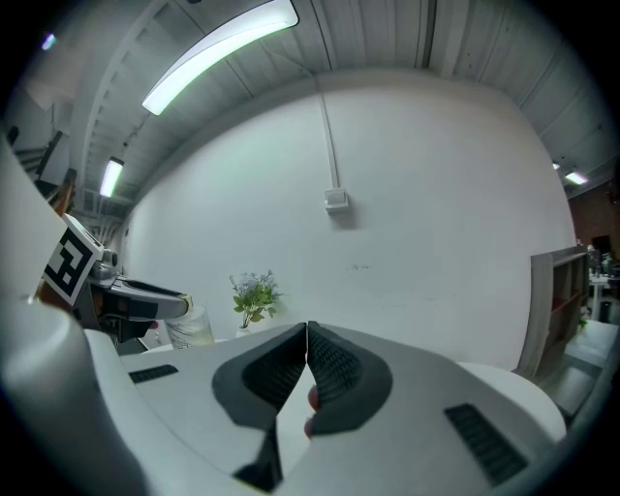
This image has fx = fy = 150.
I'd like the distance from the camera to the container at pixel column 190, row 327.
=> That's 0.144 m.
pixel column 223, row 255 vs pixel column 422, row 299, which is further away
=> Pixel column 223, row 255 is deeper.
How far is the container at pixel column 190, row 327 located from pixel column 383, row 181?
=> Around 0.670 m, point to point.
What's the camera's distance to pixel column 323, row 274?
=> Depth: 0.537 m.
What's the distance from my viewpoint to pixel column 383, row 181?
=> I'd say 0.500 m.
How far is pixel column 251, row 178 from pixel column 323, row 274?
=> Roughly 0.610 m.
Is the distance from the camera to pixel column 366, row 311 greater than the distance to pixel column 298, row 265?
=> no
How far from the camera would you say pixel column 251, row 178 is?
=> The camera is 0.698 m from pixel column 251, row 178.
